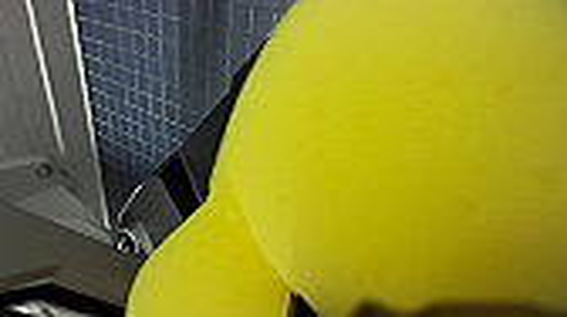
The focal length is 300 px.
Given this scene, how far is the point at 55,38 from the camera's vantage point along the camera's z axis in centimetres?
87.1

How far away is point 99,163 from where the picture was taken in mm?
1122

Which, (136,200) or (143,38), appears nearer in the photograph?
(136,200)

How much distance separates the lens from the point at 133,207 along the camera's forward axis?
494mm

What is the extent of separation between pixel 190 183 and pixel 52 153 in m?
0.814

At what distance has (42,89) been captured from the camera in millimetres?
889

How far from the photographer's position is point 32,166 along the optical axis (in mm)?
911

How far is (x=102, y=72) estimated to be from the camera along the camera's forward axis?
0.902 meters

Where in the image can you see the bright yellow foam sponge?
(406, 153)

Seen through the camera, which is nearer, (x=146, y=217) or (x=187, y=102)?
(x=146, y=217)

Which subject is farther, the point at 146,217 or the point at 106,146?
the point at 106,146

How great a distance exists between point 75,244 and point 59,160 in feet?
3.319

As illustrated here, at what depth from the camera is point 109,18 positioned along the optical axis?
80.0 centimetres

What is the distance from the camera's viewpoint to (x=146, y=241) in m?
0.504

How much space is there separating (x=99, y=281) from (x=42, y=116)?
3.162ft

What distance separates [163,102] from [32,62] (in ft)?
1.396

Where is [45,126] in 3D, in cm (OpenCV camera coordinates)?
(-73.2, -11.1, 93.2)

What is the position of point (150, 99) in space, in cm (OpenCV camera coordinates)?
(-34.9, -17.2, 82.0)
